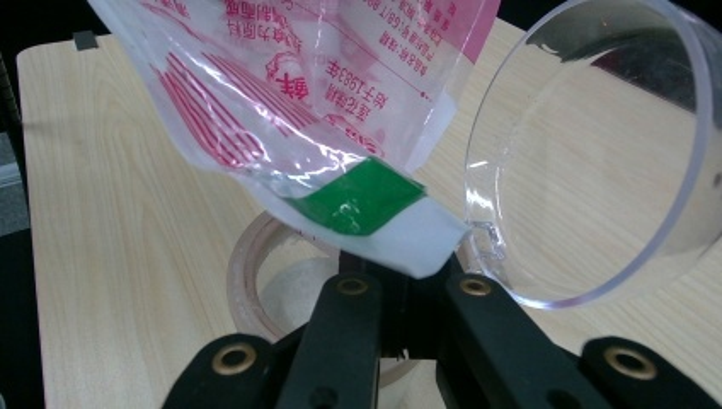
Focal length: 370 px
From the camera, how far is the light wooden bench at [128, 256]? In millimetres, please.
I'd say 237 mm.
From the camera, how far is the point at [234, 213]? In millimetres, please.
I'd say 266 mm.
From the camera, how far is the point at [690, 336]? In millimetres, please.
I'd say 222 mm.
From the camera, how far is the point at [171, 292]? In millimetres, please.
I'd say 221 mm.
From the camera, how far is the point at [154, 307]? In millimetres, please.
I'd say 214 mm.
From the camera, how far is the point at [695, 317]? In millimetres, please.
I'd say 231 mm.
